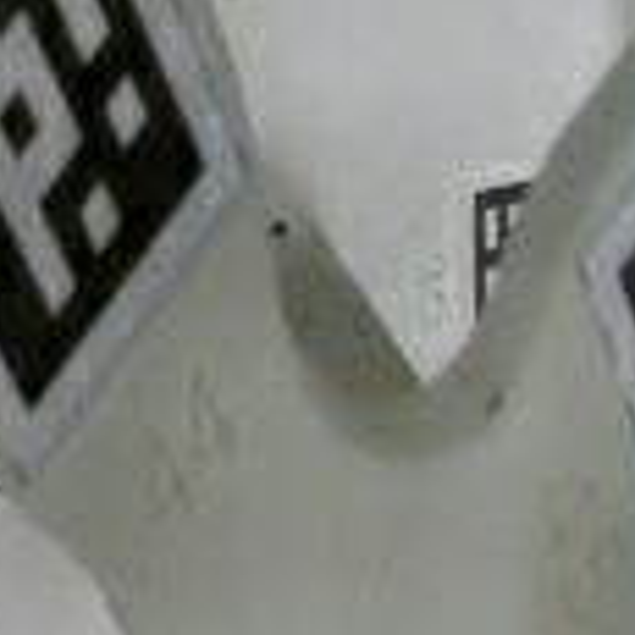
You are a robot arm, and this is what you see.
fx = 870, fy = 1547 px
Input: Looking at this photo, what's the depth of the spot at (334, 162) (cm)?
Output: 18.9
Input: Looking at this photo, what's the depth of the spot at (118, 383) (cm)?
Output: 8.2
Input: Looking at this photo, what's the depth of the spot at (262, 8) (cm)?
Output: 18.2
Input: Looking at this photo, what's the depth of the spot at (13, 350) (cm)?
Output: 8.0
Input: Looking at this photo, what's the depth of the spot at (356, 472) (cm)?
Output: 8.6
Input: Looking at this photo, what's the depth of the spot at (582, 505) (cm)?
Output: 8.8
